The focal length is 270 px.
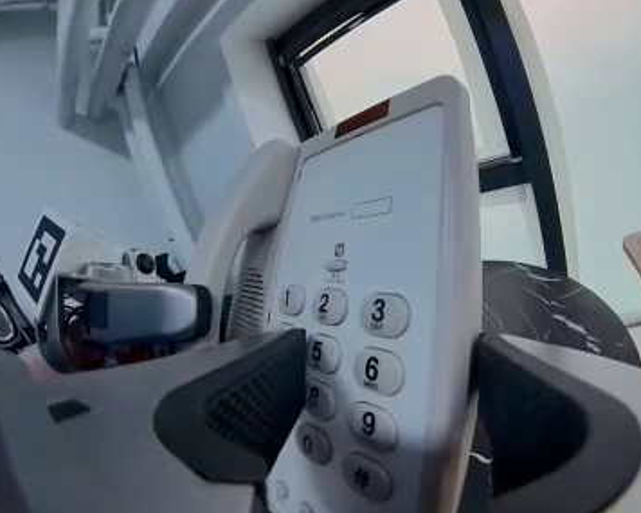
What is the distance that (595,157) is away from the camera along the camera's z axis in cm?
56.7

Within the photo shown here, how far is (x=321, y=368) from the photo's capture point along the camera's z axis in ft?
0.345

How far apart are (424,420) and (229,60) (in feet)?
4.122

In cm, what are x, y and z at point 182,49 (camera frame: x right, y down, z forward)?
(-73.9, -95.3, 109.5)

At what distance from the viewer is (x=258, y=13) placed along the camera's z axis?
0.810m

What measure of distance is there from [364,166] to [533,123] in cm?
86.0

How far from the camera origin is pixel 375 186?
0.097m

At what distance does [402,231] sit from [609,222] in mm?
1122

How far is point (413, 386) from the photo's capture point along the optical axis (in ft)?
0.253

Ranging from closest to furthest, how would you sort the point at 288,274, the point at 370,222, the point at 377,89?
the point at 370,222 → the point at 288,274 → the point at 377,89

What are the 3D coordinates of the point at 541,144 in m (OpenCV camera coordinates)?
(0.664, -0.329, 0.605)

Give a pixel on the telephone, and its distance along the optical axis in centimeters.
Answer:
(368,330), 9.3 centimeters

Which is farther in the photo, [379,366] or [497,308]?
[497,308]

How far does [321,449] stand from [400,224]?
3.61 inches

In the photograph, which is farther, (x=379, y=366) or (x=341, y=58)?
(x=341, y=58)

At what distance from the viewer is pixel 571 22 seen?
0.408 metres

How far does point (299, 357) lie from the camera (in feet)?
0.341

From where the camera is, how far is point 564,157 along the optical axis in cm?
63.4
